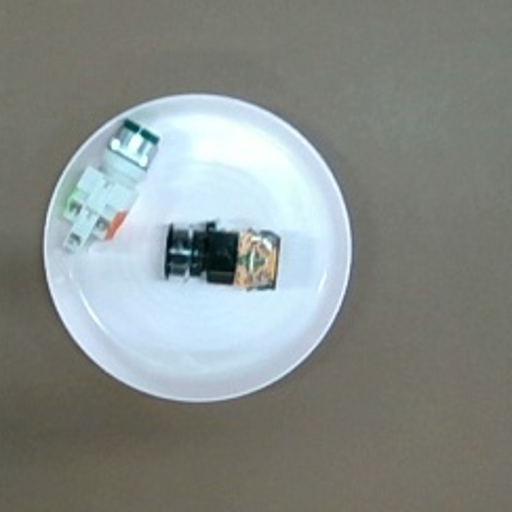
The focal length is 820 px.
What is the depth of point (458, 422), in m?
0.519
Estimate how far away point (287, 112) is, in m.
0.492
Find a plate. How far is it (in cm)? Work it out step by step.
Pixel: (190, 340)
Endpoints: (198, 95), (198, 401)
Apparent span = 401 - 95 = 306 px
Actual span: about 18.4 cm
Distance from the camera = focal length * actual span / apparent span = 820 * 18.4 / 306 = 49.3 cm
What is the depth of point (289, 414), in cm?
51.8
